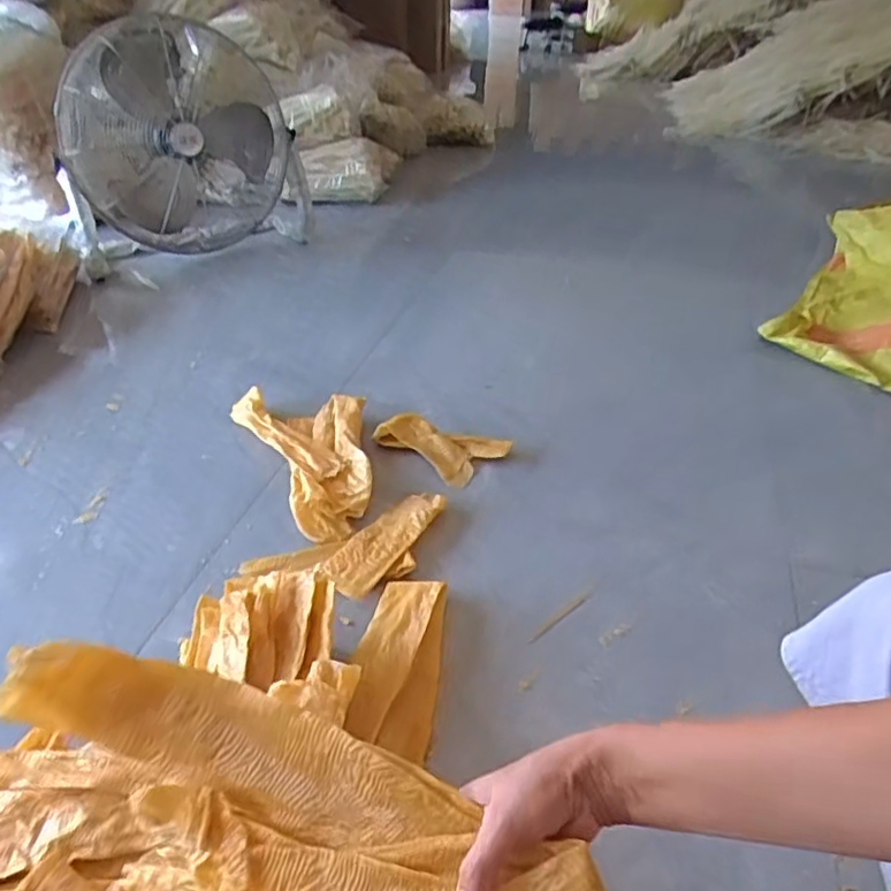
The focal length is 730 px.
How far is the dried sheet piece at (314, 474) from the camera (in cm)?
118.8
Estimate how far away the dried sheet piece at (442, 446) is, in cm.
120.5
